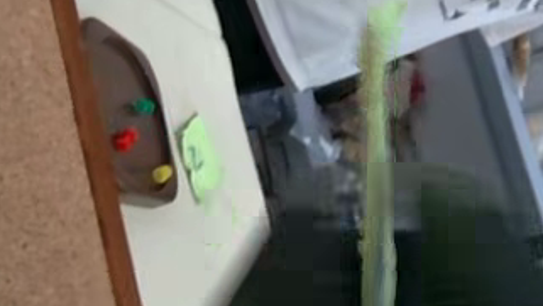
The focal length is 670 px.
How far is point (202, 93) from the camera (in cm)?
51.0
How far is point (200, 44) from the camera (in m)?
0.541
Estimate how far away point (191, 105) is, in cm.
47.6
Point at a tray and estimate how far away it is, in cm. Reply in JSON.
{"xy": [126, 115], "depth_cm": 33.5}
